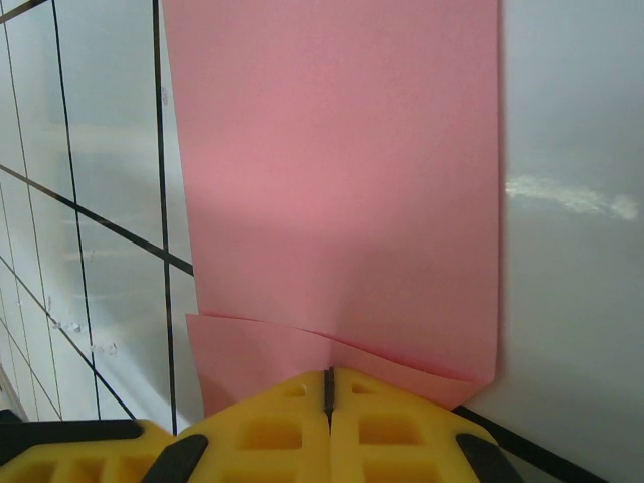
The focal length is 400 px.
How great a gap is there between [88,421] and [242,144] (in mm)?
86

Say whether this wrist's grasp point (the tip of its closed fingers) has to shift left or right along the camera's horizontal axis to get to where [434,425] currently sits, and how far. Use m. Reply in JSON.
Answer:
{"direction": "right", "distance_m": 0.017}

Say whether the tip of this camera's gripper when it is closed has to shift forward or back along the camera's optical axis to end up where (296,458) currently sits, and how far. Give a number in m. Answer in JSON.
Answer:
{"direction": "back", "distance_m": 0.035}

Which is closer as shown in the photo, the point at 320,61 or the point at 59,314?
the point at 320,61

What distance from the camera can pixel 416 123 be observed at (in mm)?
71

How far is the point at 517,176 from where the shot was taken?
0.061 meters

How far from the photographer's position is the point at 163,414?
175 millimetres

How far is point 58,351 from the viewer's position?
0.296 meters

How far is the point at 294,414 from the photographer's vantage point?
0.231 feet

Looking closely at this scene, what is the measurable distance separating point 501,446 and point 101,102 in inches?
7.17

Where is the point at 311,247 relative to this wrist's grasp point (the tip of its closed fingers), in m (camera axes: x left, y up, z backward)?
(0.004, 0.034, 0.000)

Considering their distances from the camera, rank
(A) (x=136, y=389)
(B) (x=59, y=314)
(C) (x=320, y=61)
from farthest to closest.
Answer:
(B) (x=59, y=314)
(A) (x=136, y=389)
(C) (x=320, y=61)

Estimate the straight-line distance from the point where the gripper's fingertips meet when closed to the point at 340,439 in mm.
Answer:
31

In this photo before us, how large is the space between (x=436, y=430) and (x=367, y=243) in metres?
0.037

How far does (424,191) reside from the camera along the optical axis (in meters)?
0.072

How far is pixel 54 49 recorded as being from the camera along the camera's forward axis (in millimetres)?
192

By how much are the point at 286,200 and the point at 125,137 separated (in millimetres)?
94

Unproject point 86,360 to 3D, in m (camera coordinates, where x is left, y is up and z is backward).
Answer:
(0.148, -0.072, -0.247)

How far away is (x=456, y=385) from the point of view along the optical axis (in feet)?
0.241

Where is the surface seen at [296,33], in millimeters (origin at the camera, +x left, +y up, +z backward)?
(5, 46, -86)

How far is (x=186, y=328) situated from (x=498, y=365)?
0.112m

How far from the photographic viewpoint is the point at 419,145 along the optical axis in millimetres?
71

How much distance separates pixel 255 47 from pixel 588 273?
0.277 ft

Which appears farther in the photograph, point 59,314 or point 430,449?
point 59,314

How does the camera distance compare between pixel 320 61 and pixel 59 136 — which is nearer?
pixel 320 61

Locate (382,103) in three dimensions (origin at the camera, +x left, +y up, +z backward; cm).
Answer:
(-1.2, 2.7, -7.5)

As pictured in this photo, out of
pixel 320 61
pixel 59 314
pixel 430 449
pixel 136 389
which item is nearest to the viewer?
pixel 430 449
